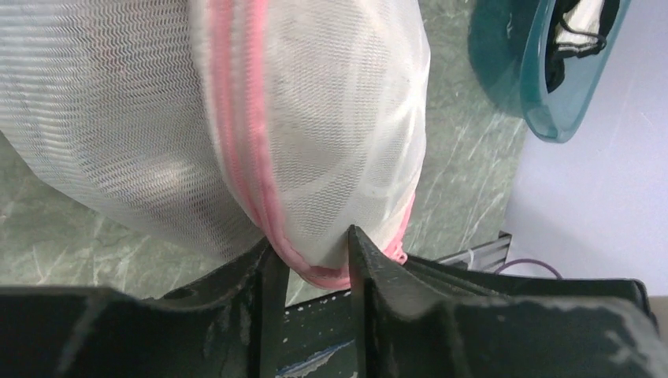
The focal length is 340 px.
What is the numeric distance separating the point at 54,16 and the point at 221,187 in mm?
63

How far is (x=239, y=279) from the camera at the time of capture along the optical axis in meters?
0.09

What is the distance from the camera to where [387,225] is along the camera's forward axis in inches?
6.17

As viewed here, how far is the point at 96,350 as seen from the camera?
3.1cm

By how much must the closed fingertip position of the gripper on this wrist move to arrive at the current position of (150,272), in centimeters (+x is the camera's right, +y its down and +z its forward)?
(-10.4, 3.2, 5.5)

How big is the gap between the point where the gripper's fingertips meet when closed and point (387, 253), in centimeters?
4.0

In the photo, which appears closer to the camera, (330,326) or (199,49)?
(199,49)

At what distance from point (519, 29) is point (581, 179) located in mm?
293

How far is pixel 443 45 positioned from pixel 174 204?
1.051 ft

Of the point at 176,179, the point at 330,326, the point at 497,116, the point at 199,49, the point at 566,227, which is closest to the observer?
the point at 199,49

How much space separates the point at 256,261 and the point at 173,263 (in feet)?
0.46

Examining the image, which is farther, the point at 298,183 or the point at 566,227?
the point at 566,227

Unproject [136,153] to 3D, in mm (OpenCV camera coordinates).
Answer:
(-62, -12, 107)

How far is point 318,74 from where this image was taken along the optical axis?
0.11 m

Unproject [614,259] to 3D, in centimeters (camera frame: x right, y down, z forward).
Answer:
(44.1, 10.7, 52.6)

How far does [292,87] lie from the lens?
0.10 meters

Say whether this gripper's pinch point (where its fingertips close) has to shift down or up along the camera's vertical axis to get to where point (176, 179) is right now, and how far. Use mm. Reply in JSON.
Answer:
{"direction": "up", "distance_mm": 21}

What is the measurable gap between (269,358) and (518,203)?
64.7 cm

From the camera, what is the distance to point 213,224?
0.407ft

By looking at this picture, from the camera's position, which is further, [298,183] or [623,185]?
[623,185]

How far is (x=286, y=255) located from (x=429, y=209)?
323 millimetres

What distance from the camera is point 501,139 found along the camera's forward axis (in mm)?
502

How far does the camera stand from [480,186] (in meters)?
0.49

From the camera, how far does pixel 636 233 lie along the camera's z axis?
1.660ft

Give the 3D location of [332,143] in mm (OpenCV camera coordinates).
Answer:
(0, -16, 117)

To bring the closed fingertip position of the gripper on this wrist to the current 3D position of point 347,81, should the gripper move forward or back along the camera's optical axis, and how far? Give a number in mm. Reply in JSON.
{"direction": "back", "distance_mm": 34}

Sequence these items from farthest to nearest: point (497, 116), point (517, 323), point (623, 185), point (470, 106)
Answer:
point (623, 185), point (497, 116), point (470, 106), point (517, 323)
